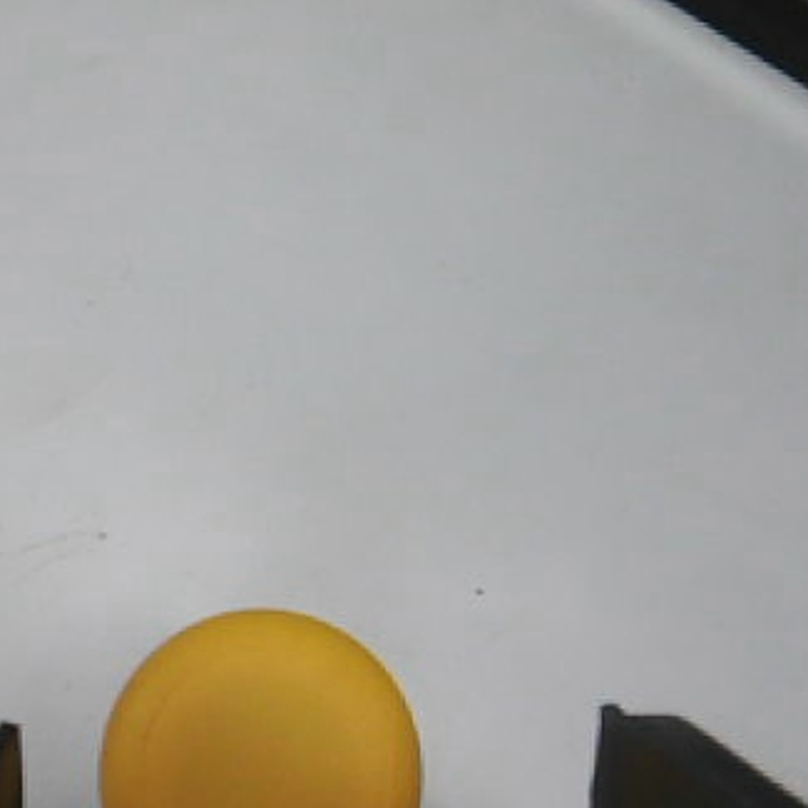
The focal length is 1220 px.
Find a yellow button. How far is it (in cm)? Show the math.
Position in the image: (259, 771)
Edges: (100, 783), (421, 783)
Apparent size = 421 - 100 = 321 px
True size ≈ 3.8 cm
Depth = focal length × true size / apparent size = 1220 × 3.8 / 321 = 14.4 cm
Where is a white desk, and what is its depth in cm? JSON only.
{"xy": [331, 324], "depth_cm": 24.2}
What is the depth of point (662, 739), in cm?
11.1
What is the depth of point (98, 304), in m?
0.236
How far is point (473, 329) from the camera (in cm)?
24.5
